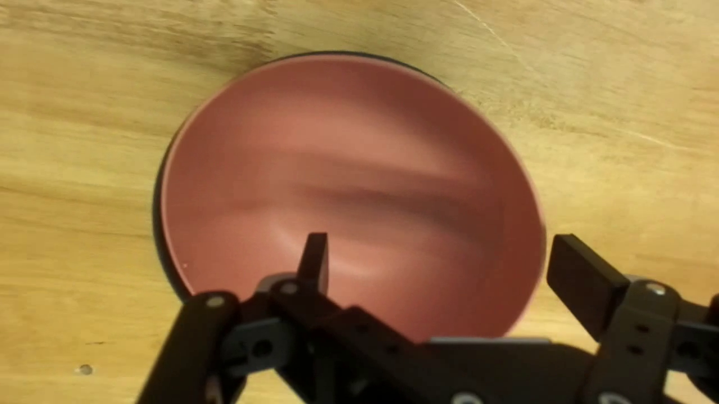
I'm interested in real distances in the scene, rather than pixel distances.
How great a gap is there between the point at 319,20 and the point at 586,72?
6.44 inches

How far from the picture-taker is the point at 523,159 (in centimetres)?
27.0

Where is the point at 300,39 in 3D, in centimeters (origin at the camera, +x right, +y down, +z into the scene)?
(-3.3, -9.1, 22.8)

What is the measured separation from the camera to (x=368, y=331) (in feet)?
0.294

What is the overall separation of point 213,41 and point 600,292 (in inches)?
8.46

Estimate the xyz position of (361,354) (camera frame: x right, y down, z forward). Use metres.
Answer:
(0.000, 0.030, 0.083)

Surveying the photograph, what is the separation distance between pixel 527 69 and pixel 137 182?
0.244 m

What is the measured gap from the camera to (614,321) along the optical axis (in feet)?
0.307

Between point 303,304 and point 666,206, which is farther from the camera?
point 666,206

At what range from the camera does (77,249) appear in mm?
264

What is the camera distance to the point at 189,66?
22.7 cm

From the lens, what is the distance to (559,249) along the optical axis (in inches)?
6.04

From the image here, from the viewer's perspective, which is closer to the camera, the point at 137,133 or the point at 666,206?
the point at 137,133

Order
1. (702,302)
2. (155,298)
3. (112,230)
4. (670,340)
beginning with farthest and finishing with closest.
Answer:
(702,302), (155,298), (112,230), (670,340)

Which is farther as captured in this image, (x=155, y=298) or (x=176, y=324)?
(x=155, y=298)

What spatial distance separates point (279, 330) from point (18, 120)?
0.722 feet

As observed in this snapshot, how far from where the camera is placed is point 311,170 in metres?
0.234

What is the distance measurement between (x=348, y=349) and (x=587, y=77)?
245 millimetres

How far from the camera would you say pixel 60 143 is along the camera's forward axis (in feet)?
0.776

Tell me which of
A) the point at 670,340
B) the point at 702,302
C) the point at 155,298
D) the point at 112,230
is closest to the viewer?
the point at 670,340

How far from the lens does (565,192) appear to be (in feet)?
0.930

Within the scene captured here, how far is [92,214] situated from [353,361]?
239 millimetres

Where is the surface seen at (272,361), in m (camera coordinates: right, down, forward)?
(-0.025, 0.044, 0.115)
